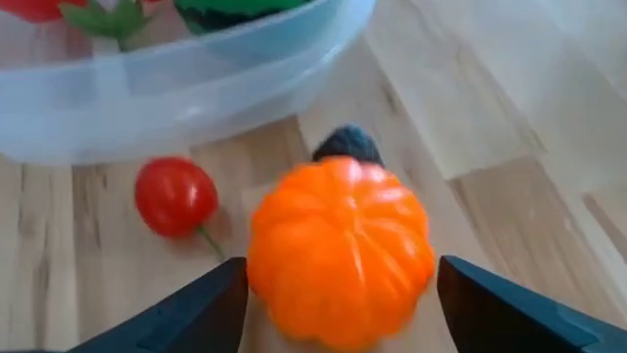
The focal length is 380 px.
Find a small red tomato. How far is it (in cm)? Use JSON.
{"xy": [177, 195], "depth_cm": 11.8}
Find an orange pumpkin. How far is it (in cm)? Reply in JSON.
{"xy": [340, 253], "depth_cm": 9.0}
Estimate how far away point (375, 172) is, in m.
0.107
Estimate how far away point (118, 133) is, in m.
0.111
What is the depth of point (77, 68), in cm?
9.4
